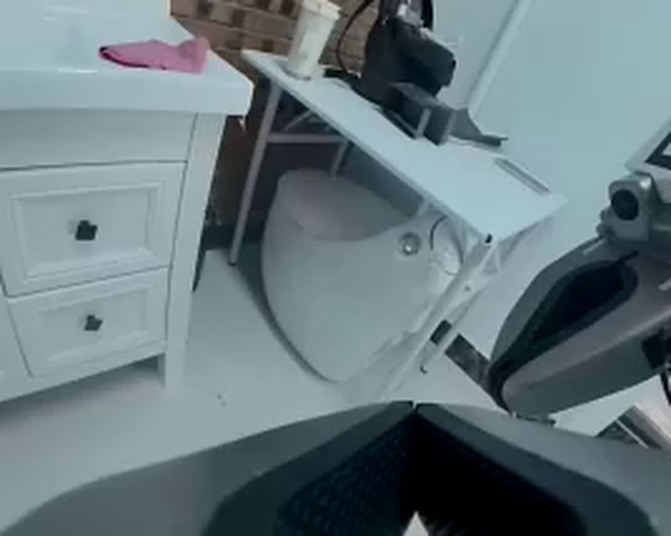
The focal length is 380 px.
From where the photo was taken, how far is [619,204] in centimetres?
16.9

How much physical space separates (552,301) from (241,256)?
4.311 feet

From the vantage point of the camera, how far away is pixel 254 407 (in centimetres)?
101.0

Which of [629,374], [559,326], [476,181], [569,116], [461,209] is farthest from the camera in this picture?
[569,116]

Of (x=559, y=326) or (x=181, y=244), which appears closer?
(x=559, y=326)

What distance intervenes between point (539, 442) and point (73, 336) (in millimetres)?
790

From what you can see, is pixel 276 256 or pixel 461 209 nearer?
pixel 461 209

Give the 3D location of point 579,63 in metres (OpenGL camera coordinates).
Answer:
(0.845, 0.709, -1.026)

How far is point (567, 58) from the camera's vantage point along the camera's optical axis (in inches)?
41.28

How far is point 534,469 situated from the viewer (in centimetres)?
6.5

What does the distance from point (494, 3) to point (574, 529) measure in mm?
1642

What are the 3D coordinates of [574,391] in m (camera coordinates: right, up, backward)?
(0.099, -0.056, -0.139)

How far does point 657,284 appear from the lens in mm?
135

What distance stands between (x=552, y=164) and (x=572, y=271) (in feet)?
4.04

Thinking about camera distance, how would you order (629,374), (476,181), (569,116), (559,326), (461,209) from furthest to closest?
(569,116)
(476,181)
(461,209)
(559,326)
(629,374)

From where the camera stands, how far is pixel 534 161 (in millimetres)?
1208

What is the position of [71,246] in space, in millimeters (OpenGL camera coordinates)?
(-421, 23, -560)

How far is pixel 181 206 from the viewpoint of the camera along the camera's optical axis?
2.119 feet

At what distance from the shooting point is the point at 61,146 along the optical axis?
0.46m

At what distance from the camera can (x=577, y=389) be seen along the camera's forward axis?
0.14 m

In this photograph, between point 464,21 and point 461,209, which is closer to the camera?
point 461,209

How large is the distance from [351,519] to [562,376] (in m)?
0.11

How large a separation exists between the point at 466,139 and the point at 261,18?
77.0 cm
